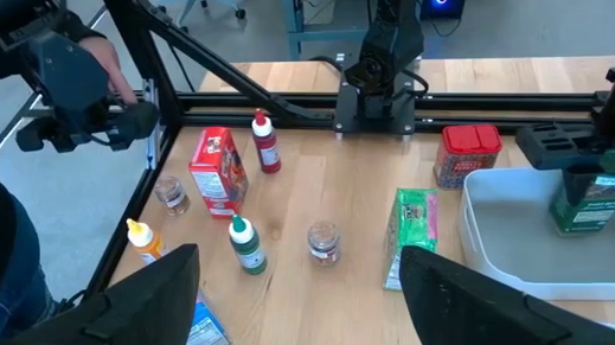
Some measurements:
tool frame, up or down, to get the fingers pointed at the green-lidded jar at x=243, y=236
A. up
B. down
B
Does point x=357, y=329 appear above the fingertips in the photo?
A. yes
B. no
B
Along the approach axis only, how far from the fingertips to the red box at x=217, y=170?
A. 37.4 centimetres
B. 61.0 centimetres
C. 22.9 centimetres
A
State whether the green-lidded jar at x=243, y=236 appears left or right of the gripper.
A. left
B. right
A
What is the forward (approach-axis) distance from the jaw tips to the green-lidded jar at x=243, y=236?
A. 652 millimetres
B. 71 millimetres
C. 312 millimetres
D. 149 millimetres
C
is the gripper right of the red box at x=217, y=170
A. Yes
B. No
A
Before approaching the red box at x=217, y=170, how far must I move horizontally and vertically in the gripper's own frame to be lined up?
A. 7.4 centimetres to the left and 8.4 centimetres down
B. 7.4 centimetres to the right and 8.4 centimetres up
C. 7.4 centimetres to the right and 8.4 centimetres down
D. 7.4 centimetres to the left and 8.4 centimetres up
A
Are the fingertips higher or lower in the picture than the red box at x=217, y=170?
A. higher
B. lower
B
